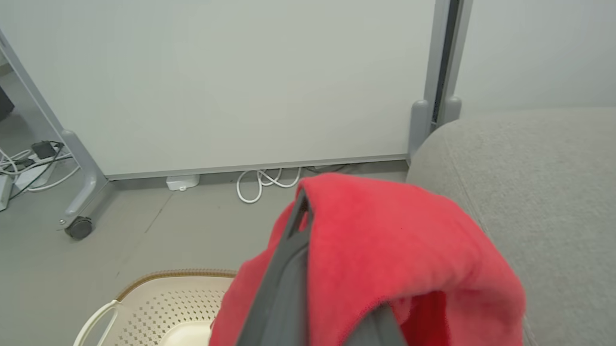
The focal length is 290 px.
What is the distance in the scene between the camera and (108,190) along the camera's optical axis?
0.986 meters

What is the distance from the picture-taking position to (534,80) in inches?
25.83

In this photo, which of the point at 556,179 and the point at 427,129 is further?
the point at 427,129

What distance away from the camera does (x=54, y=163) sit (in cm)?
117.1

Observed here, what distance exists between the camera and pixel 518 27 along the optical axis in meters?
0.589

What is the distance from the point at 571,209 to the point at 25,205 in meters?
1.408

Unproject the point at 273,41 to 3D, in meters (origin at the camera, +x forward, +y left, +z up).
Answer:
(0.647, 0.077, 0.289)

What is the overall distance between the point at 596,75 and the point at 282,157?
2.654 ft

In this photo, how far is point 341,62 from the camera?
2.188ft

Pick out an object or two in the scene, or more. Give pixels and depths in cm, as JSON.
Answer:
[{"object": "basket", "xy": [153, 318], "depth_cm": 52.9}]

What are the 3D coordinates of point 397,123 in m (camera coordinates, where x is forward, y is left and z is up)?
(0.758, -0.236, 0.131)

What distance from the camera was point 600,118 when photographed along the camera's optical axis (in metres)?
0.360

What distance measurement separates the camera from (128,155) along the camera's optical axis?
868 mm

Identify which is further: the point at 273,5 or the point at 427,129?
the point at 427,129

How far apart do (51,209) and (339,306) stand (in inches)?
48.23

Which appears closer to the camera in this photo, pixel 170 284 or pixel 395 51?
pixel 170 284

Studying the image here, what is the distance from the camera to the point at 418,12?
59.2cm

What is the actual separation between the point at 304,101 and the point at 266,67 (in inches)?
4.64
